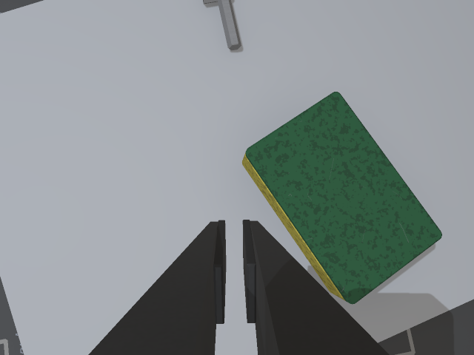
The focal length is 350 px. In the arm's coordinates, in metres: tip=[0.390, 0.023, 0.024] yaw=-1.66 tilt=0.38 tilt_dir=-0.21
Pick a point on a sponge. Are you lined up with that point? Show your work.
Sponge: pixel (340, 198)
Spot straight below the gripper: (226, 235)
Offset right in the image ~ 0.062 m
Offset up in the image ~ 0.020 m
Image right, in the arm's axes = (cos(yaw), sin(yaw)) = (cos(-1.66), sin(-1.66)) = (-0.089, -0.996)
Image up, in the arm's axes = (-sin(yaw), cos(yaw)) = (0.996, -0.089)
Move = offset right * image right + offset up * image up = 0.062 * (-0.089, -0.996) + 0.020 * (0.996, -0.089) = (0.014, -0.064) m
Target = tip + move = (0.390, 0.023) + (0.014, -0.064) = (0.404, -0.041) m
Distance to move = sqrt(0.014**2 + (-0.064)**2) = 0.066 m
Lined up (within 0.02 m)? 0.066 >= 0.02, so no
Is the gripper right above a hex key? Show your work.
Hex key: pixel (228, 23)
Spot straight below the gripper: (226, 235)
Offset right in the image ~ 0.003 m
Offset up in the image ~ 0.140 m
Image right, in the arm's axes = (cos(yaw), sin(yaw)) = (cos(-1.66), sin(-1.66)) = (-0.089, -0.996)
Image up, in the arm's axes = (-sin(yaw), cos(yaw)) = (0.996, -0.089)
Move = offset right * image right + offset up * image up = 0.003 * (-0.089, -0.996) + 0.140 * (0.996, -0.089) = (0.139, -0.015) m
Target = tip + move = (0.390, 0.023) + (0.139, -0.015) = (0.529, 0.008) m
Distance to move = sqrt(0.139**2 + (-0.015)**2) = 0.140 m
Lined up (within 0.02 m)? 0.140 >= 0.02, so no
